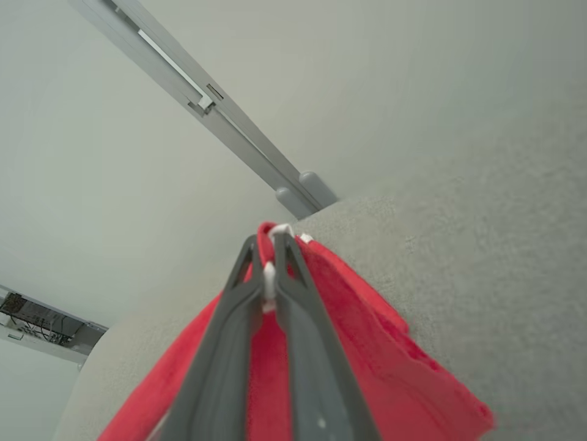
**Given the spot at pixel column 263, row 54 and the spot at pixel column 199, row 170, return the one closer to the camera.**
The spot at pixel column 263, row 54

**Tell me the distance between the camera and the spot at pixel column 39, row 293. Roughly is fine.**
93 cm

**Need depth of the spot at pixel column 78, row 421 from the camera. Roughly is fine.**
43 cm

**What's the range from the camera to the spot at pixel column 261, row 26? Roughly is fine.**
45 cm

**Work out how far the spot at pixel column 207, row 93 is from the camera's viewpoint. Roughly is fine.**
52 cm

